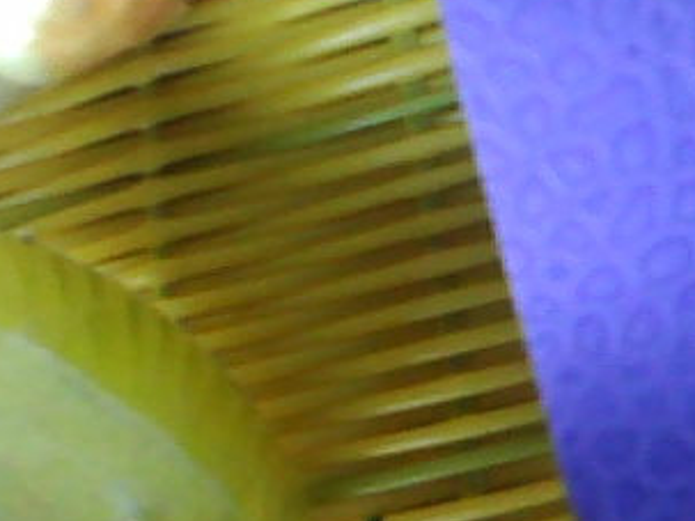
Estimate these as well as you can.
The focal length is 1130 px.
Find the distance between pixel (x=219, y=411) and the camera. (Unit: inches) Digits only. 3.7
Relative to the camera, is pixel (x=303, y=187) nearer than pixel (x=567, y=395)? no
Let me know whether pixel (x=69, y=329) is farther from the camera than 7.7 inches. no
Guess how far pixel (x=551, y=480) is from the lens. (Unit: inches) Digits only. 5.8
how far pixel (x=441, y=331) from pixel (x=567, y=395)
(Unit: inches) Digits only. 2.4
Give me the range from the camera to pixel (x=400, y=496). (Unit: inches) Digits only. 5.9
